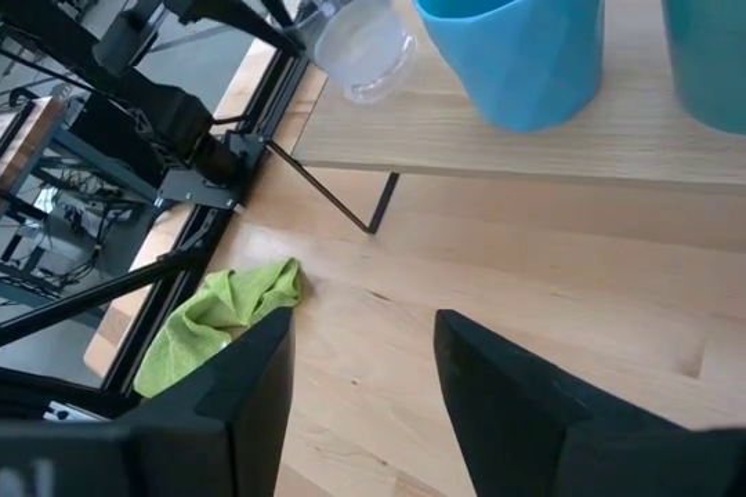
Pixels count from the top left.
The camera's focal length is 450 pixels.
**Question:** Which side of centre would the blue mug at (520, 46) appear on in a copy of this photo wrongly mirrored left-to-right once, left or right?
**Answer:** Left.

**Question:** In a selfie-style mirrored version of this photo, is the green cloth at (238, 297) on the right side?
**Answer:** Yes.

